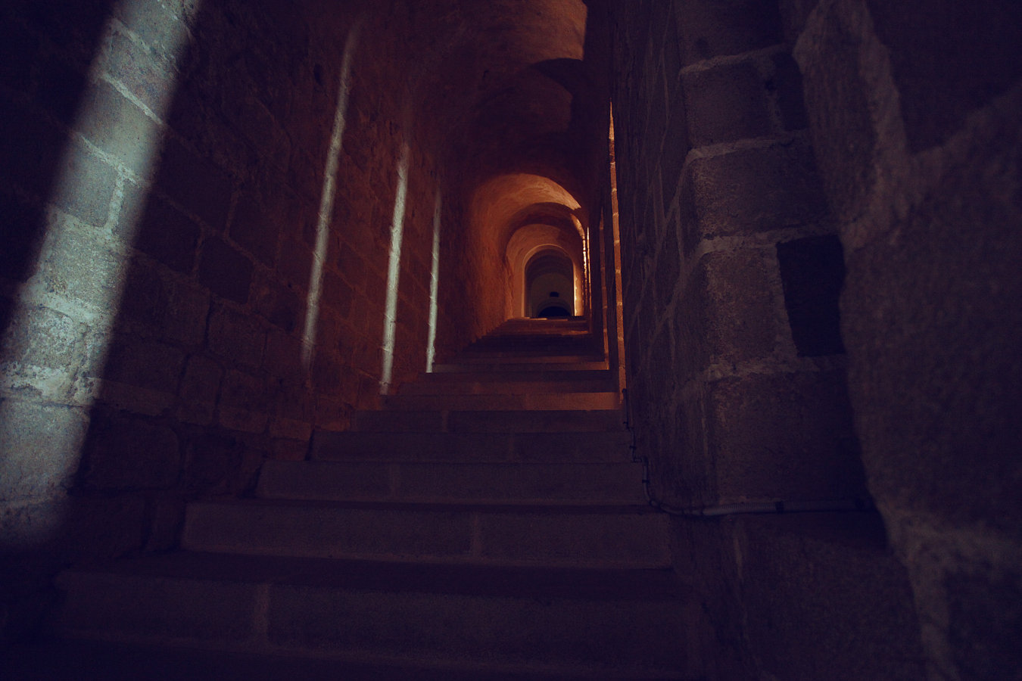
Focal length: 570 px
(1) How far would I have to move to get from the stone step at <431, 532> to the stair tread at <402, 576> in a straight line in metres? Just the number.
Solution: 0.23
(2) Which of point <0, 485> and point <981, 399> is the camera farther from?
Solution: point <0, 485>
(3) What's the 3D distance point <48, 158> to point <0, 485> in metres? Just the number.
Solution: 0.95
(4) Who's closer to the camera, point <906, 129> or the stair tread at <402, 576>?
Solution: point <906, 129>
